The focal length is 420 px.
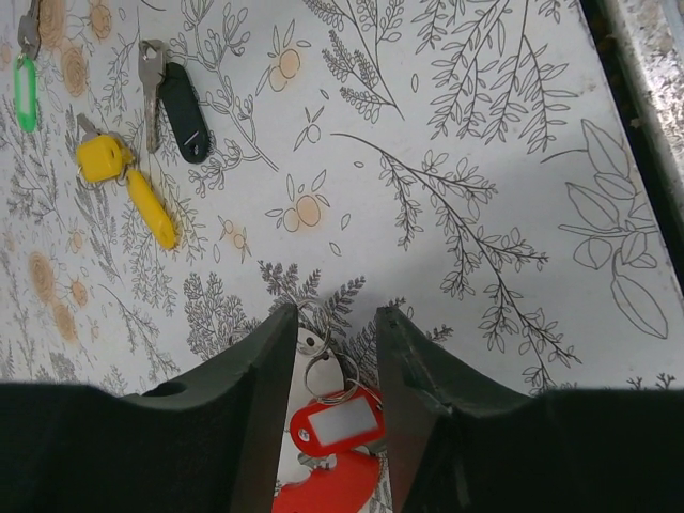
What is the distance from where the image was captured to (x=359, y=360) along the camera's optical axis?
0.17 meters

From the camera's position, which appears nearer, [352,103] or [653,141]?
[653,141]

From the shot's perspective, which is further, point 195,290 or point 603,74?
point 195,290

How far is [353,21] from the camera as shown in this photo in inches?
5.73

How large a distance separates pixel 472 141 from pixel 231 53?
11.3cm

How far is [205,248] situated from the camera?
0.681 feet

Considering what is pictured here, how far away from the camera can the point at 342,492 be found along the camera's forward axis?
18.2cm

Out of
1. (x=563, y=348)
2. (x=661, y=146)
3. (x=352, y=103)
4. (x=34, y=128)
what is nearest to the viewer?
(x=661, y=146)

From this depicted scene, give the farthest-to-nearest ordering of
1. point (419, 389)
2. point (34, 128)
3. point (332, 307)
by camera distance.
point (34, 128) → point (332, 307) → point (419, 389)

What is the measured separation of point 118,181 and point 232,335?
11.5cm

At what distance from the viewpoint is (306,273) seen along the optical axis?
0.579 ft

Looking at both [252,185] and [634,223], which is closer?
[634,223]

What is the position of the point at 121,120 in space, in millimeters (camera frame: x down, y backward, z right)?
(-78, -226, -123)

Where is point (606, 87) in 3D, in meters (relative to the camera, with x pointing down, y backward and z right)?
(-0.047, -0.111, 0.071)

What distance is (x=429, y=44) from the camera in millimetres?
133

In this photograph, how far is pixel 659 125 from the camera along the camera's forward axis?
106mm

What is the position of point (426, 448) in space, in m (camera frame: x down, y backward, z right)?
(0.030, -0.066, 0.013)

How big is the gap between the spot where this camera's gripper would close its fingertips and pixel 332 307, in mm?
23

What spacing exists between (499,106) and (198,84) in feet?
0.45

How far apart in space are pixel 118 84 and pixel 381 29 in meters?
0.16

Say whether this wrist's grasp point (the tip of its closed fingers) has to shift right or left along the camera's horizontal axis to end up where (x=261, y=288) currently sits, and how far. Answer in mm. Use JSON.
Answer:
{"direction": "left", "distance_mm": 35}

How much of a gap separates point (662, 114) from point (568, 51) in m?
0.03

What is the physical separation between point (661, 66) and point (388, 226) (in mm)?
88

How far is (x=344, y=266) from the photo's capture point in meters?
0.17

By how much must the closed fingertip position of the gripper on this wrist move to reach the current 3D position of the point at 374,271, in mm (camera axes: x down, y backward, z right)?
(-15, -10, 15)

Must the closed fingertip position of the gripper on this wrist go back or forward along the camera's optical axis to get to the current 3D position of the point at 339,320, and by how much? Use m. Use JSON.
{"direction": "forward", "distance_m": 0.023}

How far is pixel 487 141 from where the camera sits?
12.9 cm
